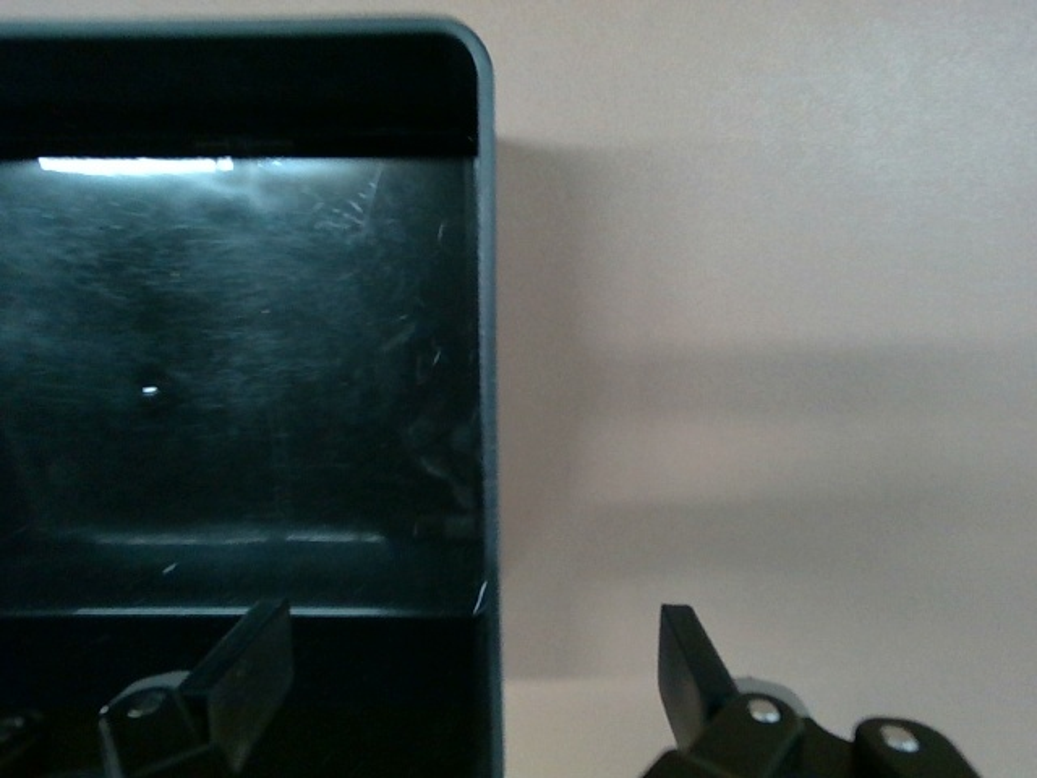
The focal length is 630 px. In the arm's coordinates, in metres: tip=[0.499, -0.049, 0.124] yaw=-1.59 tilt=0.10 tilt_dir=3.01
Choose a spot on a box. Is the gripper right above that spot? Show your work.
Box: pixel (247, 209)
Where the gripper would land: (487, 568)
Offset right in the image ≈ -0.103 m
Offset up in the image ≈ 0.114 m
Image right, in the arm's axes = (cos(yaw), sin(yaw)) = (cos(-1.59), sin(-1.59)) = (-0.019, -1.000)
Image up, in the arm's axes = (-sin(yaw), cos(yaw)) = (1.000, -0.019)
Move = offset right × image right + offset up × image up = -0.103 × (-0.019, -1.000) + 0.114 × (1.000, -0.019) = (0.116, 0.101) m
Target = tip + move = (0.499, -0.049) + (0.116, 0.101) = (0.615, 0.052) m
Distance to move = √(0.116² + 0.101²) = 0.154 m
Lined up (within 0.02 m)? 0.154 ≥ 0.02, so no
